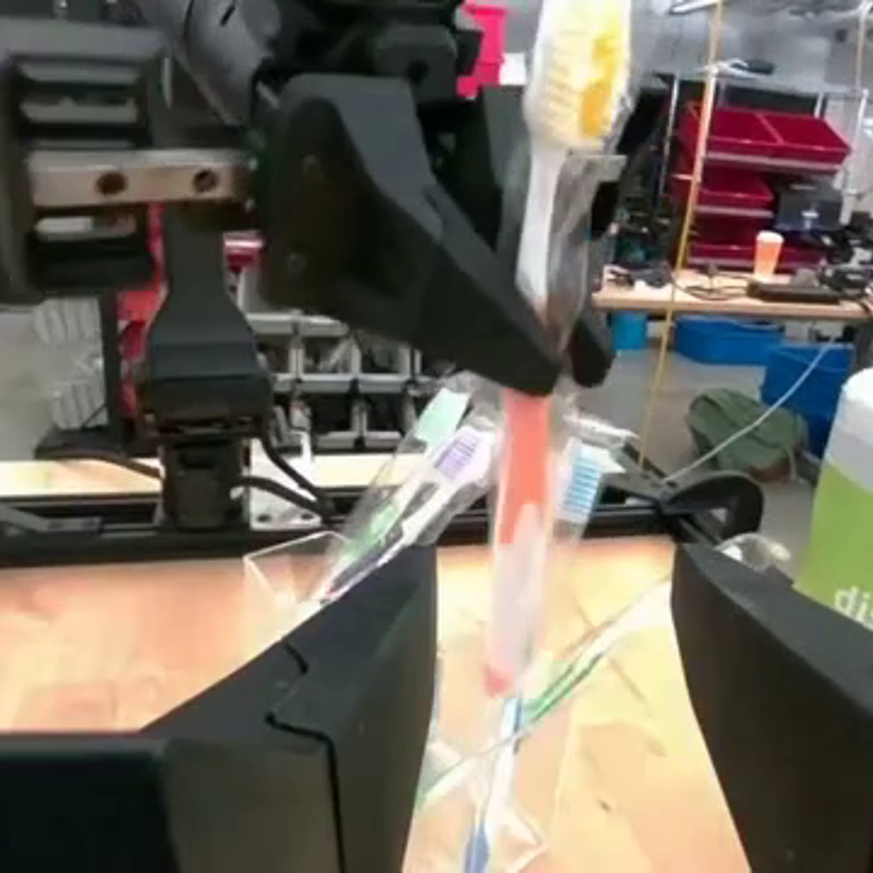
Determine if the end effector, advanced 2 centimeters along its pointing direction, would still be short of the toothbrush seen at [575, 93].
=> yes
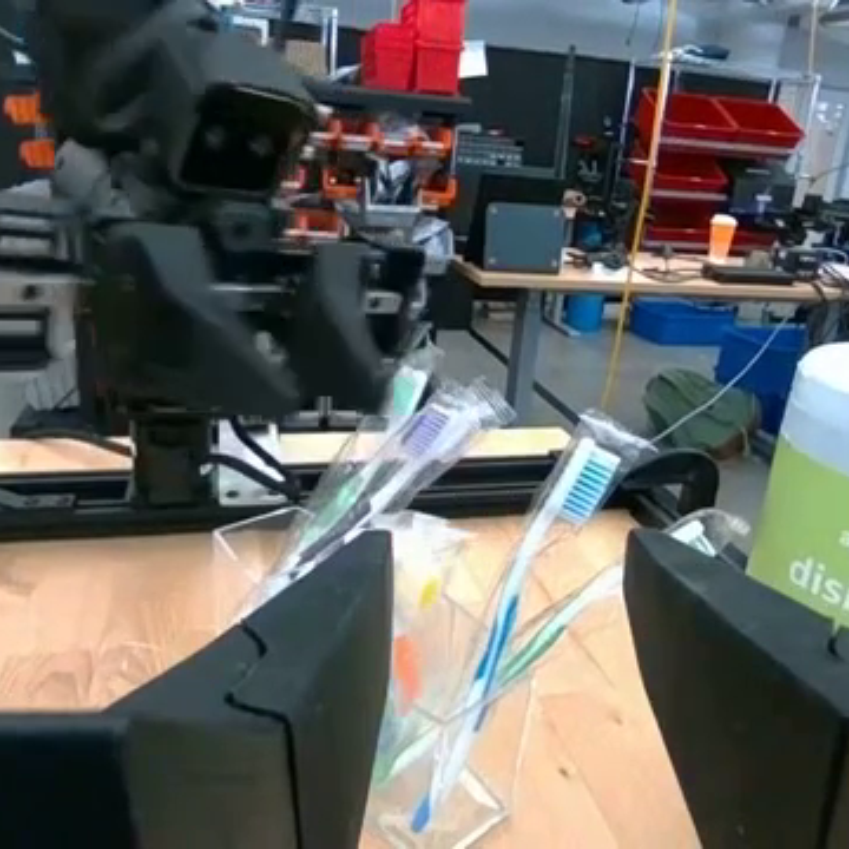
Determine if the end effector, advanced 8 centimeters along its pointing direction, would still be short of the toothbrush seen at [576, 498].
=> yes
